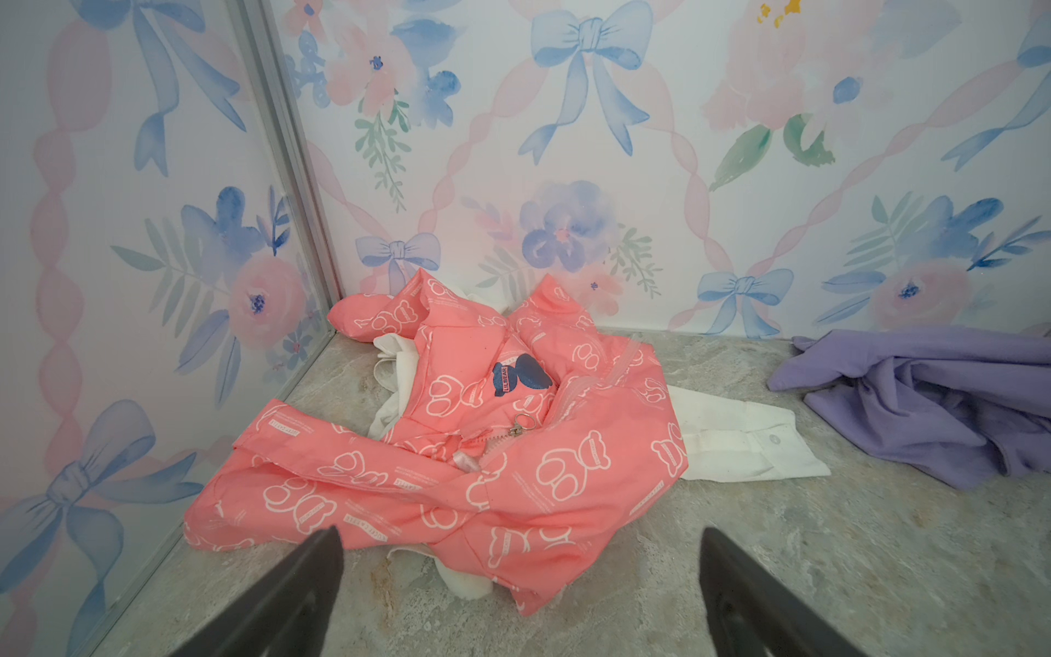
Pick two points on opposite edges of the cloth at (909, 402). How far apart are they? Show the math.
Physical size: about 17.2 cm
Edge pixels: (909, 329), (909, 463)
Size in the image = 463 - 329 = 134 px
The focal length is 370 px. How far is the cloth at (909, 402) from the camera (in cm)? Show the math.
Distance from the camera = focal length * physical size / size in the image = 370 * 17.2 / 134 = 47.5 cm
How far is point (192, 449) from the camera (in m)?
0.411
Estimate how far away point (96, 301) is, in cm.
31.2
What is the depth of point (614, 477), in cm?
30.3
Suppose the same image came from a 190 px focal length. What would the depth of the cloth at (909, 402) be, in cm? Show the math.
Distance from the camera = focal length * physical size / size in the image = 190 * 17.2 / 134 = 24.4 cm
